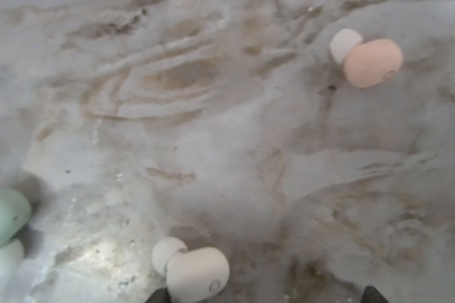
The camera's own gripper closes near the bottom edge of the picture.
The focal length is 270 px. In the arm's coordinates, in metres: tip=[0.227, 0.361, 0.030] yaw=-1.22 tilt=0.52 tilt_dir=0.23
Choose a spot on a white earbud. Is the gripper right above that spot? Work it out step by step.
White earbud: at (196, 270)
Going straight down, the gripper lands at: (261, 286)
Error right in the picture ≈ -0.024 m
Error up in the picture ≈ 0.010 m
Picture right, in the arm's axes = (cos(yaw), sin(yaw)) = (cos(-1.22), sin(-1.22)) = (0.344, -0.939)
Picture up, in the arm's axes = (-sin(yaw), cos(yaw)) = (0.939, 0.344)
Move = error right × picture right + error up × picture up = -0.024 × (0.344, -0.939) + 0.010 × (0.939, 0.344) = (0.001, 0.026) m
New position = tip + move = (0.227, 0.361) + (0.001, 0.026) = (0.228, 0.387) m
Distance to move = √(0.001² + 0.026²) = 0.026 m
Lined up (within 0.02 m)? 0.026 ≥ 0.02, so no
